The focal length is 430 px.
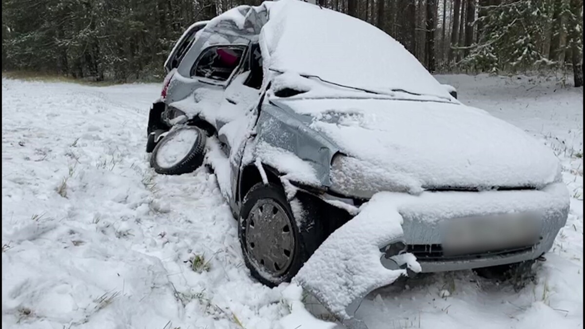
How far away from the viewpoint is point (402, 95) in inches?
124

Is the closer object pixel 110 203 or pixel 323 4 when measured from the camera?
pixel 110 203

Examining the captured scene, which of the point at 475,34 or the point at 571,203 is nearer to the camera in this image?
the point at 571,203

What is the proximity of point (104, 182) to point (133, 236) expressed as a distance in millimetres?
995

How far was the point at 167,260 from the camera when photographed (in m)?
2.71

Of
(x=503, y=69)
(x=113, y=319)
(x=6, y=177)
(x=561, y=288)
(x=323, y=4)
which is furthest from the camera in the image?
(x=323, y=4)

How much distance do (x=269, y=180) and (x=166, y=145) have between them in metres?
2.44

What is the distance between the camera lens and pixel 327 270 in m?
2.05

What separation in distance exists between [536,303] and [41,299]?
8.30ft

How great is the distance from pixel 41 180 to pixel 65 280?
1.59m

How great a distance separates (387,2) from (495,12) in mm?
10435

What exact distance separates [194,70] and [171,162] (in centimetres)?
125

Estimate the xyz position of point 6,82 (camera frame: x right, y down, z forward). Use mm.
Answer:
(-12428, -3575, 18531)

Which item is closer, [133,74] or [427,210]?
[427,210]

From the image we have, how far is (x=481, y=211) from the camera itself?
7.03 ft

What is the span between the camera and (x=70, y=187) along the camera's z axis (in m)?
3.34

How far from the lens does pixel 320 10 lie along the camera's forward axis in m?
3.83

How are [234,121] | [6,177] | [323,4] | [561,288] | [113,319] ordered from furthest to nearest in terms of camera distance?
[323,4], [234,121], [6,177], [561,288], [113,319]

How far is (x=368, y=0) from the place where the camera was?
23406 millimetres

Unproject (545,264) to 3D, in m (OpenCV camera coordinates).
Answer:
(1.61, 0.64, 2.72)

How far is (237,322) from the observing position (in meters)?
2.26

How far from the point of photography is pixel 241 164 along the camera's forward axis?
3.00m

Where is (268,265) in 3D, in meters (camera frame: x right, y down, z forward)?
(-0.14, 0.62, 2.62)
